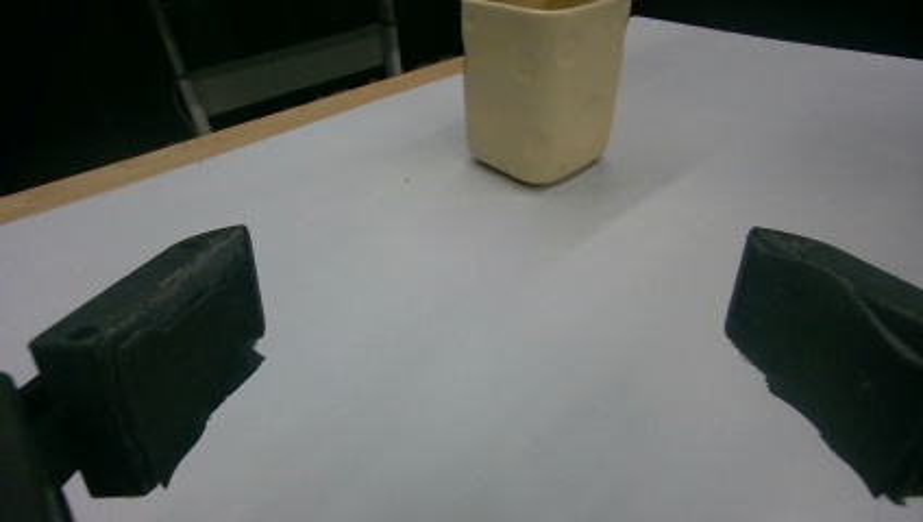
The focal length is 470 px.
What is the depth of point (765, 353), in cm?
7.9
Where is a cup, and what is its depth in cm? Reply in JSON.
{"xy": [543, 44], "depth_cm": 25.6}
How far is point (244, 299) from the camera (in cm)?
7.9
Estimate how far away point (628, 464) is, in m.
0.172
